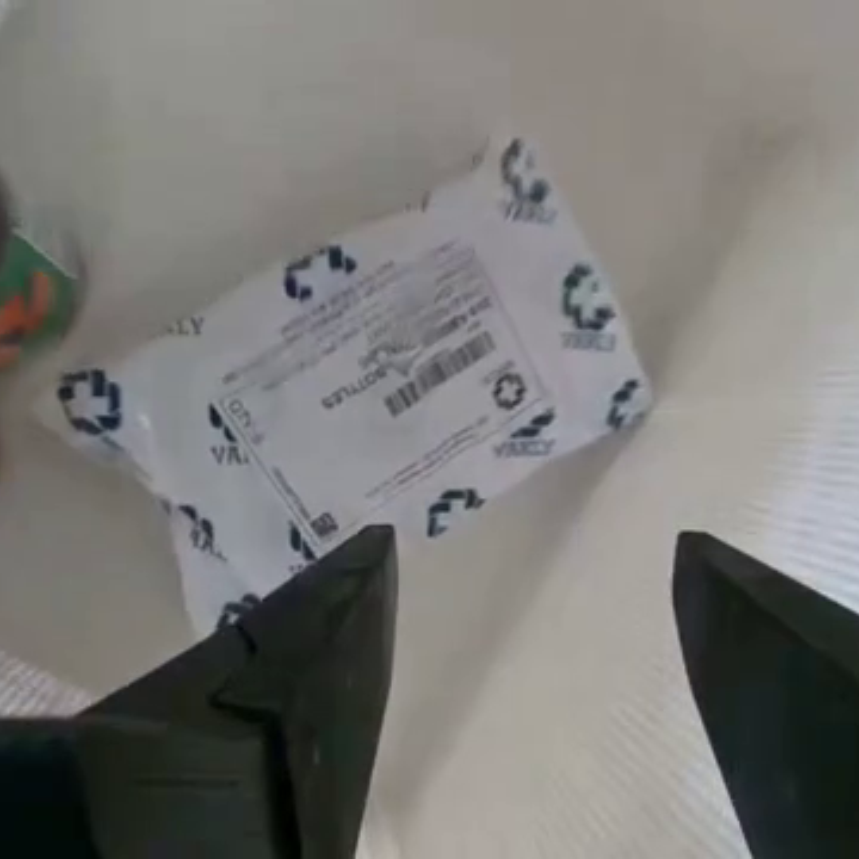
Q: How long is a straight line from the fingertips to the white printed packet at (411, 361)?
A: Estimated at 15.0 centimeters.
